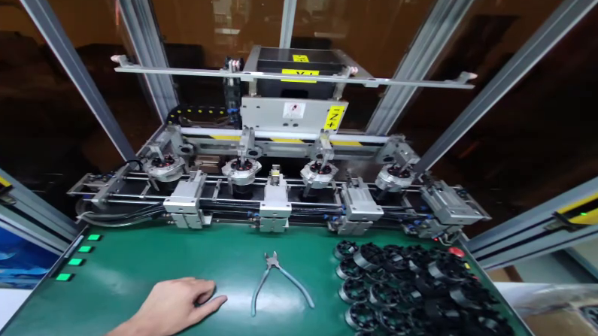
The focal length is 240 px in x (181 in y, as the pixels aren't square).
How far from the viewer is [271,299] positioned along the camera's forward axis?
0.433m

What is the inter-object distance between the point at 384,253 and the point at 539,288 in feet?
1.533

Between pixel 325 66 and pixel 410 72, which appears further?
pixel 410 72

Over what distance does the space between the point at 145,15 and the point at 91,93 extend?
46.2cm

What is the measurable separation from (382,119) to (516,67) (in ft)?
1.937

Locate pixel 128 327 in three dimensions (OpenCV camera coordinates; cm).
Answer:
(-26.3, 33.1, 31.2)

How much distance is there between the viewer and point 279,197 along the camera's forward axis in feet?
1.547

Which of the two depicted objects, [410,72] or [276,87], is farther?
[410,72]

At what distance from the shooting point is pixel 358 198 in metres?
0.507

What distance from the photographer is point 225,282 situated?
0.443m

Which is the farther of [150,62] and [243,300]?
[150,62]

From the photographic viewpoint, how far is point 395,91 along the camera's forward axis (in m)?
1.127

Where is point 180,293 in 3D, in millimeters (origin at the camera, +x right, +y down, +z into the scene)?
(-204, 289, 364)

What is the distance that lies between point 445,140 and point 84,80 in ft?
3.600

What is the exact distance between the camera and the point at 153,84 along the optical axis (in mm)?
944

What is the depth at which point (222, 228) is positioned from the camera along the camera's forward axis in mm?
560

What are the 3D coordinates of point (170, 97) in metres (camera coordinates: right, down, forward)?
(-0.594, -0.432, 1.029)

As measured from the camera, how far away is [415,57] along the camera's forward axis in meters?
1.002

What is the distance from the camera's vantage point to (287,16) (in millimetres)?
829

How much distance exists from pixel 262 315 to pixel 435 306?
0.978ft

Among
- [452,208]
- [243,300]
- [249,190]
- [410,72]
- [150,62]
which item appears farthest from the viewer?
[410,72]

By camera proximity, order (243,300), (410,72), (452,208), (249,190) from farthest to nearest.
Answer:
1. (410,72)
2. (249,190)
3. (452,208)
4. (243,300)

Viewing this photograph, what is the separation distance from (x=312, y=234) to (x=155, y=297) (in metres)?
0.363
